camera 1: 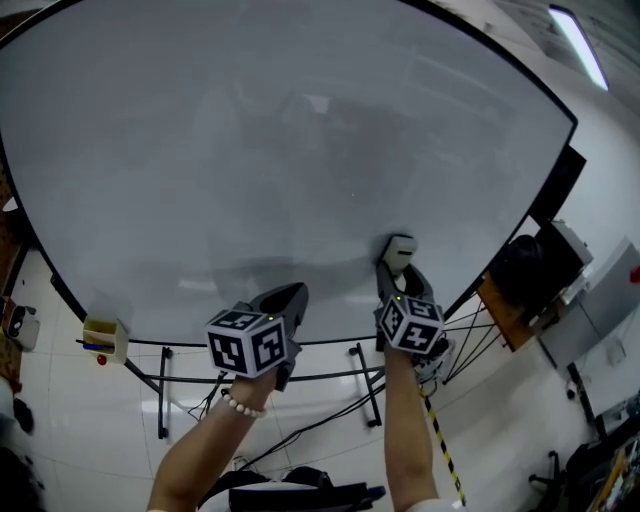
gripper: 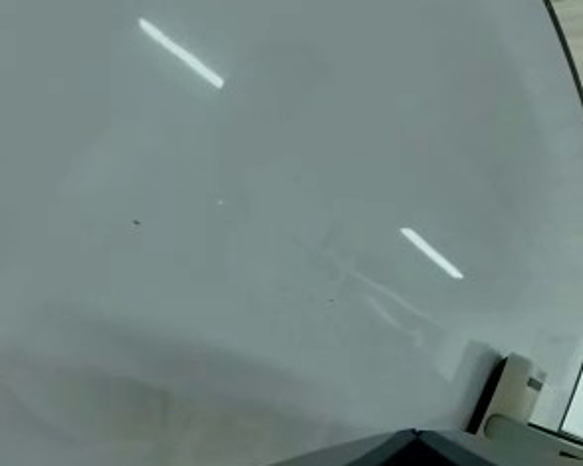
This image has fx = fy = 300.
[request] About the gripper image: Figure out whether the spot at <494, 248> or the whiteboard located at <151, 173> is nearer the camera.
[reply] the whiteboard located at <151, 173>
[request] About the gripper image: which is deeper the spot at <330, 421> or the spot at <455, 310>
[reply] the spot at <455, 310>
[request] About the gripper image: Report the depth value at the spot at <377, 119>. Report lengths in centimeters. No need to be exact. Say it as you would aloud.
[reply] seventeen centimetres
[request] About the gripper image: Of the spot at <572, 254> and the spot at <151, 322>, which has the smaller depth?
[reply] the spot at <151, 322>
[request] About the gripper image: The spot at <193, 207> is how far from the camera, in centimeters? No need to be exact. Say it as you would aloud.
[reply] fourteen centimetres
